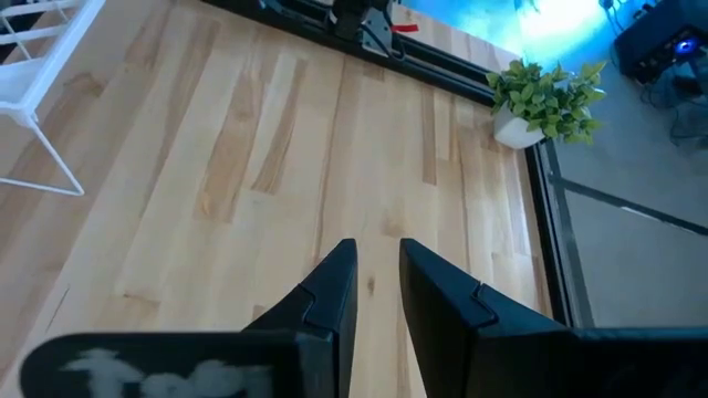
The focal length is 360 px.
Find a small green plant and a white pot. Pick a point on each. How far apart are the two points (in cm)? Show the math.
Small green plant: at (547, 98), depth ≈ 51.3 cm
White pot: at (512, 134), depth ≈ 59.3 cm
Gap across the image ≈ 4.0 cm
Depth gap = 59.3 − 51.3 = 8.0 cm
Total distance = √(gap across the image² + depth gap²) = √(4.0² + 8.0²) = 8.9 cm
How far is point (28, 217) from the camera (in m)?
0.333
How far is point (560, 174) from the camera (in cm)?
204.6
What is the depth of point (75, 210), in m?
0.349
